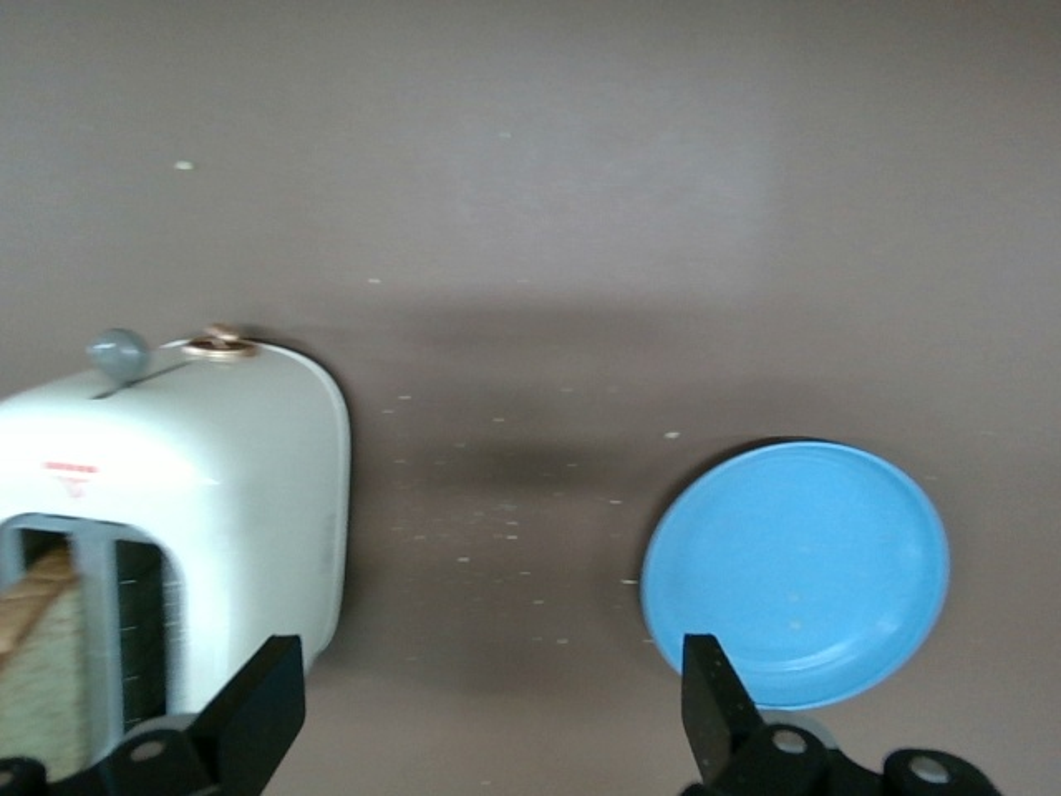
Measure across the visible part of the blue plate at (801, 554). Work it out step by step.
Real size ≈ 20.0 cm
Edges: (666, 514), (929, 629)
Size in the image = √((929 - 666)² + (629 - 514)²) = 287 px
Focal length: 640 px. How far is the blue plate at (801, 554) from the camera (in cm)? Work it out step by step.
Distance = focal length · real size / size in the image = 640 · 20.0 / 287 = 44.6 cm
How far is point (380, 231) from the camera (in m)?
0.398
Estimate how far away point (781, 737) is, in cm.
10.5
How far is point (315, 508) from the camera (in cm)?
37.7
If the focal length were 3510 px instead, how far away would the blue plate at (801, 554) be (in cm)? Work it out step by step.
Distance = focal length · real size / size in the image = 3510 · 20.0 / 287 = 244.6 cm
